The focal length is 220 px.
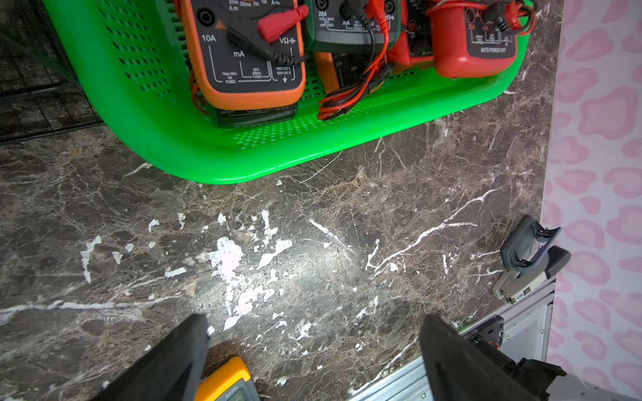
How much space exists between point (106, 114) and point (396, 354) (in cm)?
45.9

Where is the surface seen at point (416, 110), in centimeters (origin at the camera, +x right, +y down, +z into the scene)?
(8.7, -7.1, 19.0)

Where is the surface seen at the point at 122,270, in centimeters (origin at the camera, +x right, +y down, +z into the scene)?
(-18.1, 6.3, 21.2)

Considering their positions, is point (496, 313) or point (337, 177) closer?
point (337, 177)

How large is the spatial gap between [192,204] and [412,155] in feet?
0.94

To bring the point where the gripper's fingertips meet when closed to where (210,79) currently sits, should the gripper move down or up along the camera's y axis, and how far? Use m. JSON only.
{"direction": "up", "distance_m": 0.122}

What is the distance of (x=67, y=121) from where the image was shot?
18.2 cm

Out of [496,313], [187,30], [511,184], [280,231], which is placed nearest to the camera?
[187,30]

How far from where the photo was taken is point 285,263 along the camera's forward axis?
0.27 metres

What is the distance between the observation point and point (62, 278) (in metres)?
0.20

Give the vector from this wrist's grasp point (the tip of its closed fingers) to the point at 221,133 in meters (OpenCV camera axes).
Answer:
(-0.078, -0.103, 0.095)

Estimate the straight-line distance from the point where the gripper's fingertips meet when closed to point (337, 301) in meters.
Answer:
0.24

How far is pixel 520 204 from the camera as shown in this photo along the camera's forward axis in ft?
1.47

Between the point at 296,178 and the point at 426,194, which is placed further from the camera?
the point at 426,194

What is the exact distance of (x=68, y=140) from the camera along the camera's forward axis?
0.18 metres

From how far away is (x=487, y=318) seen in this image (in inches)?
18.49

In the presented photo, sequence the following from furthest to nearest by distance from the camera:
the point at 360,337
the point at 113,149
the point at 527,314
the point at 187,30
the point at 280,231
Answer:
the point at 527,314 > the point at 360,337 > the point at 280,231 > the point at 113,149 > the point at 187,30

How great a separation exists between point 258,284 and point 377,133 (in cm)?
20.4

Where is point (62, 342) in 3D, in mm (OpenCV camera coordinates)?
(-229, 121, 203)

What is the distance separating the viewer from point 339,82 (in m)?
0.22

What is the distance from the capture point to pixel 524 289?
17.06 inches

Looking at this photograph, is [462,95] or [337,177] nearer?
[462,95]

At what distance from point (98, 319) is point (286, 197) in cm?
20.9

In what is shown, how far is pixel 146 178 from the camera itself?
20.8cm

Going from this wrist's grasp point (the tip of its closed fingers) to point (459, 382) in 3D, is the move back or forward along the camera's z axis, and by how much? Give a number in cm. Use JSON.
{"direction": "back", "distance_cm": 2.0}

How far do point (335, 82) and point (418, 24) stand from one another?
10.2cm

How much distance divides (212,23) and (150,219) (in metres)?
0.17
